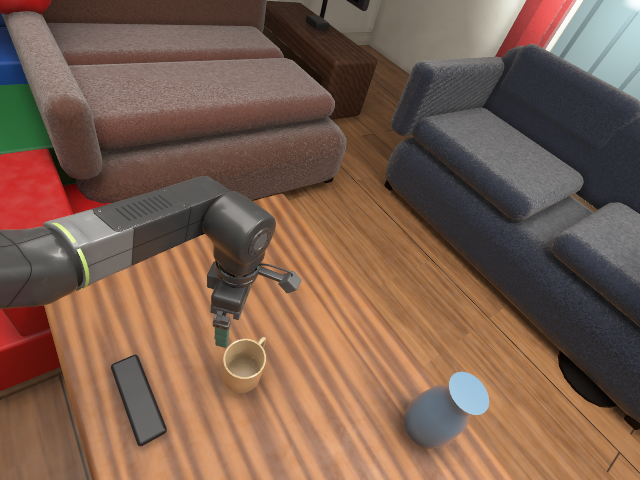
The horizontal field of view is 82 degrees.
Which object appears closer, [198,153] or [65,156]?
[65,156]

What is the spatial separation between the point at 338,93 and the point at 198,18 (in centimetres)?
99.0

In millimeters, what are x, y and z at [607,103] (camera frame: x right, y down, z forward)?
(1421, -675, 1830)

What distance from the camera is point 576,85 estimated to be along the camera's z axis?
6.267 ft

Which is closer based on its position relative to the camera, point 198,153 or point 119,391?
point 119,391

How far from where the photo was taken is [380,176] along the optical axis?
8.007 feet

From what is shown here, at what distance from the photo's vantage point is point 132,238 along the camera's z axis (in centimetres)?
41.2

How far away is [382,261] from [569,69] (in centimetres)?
140.0

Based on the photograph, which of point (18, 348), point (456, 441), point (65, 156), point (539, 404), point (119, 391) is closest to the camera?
point (119, 391)

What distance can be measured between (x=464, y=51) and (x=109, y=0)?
9.117 ft

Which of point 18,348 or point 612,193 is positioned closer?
point 18,348

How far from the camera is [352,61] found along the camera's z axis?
249.2 cm

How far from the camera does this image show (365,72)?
2.619m

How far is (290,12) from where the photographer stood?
9.341 ft

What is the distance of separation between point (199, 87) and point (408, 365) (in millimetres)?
1470

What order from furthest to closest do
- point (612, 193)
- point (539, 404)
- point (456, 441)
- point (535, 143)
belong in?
point (535, 143) → point (612, 193) → point (539, 404) → point (456, 441)

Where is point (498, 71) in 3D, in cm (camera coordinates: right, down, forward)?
(104.2, -98.4, 216.1)

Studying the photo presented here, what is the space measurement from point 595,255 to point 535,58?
3.817ft

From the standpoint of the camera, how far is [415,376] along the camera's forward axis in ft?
3.356

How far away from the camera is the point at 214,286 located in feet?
1.972

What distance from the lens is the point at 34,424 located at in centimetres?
112.1

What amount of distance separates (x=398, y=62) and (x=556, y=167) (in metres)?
2.425

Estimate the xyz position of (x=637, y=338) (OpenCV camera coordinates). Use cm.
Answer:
(128.2, 39.8, 149.5)
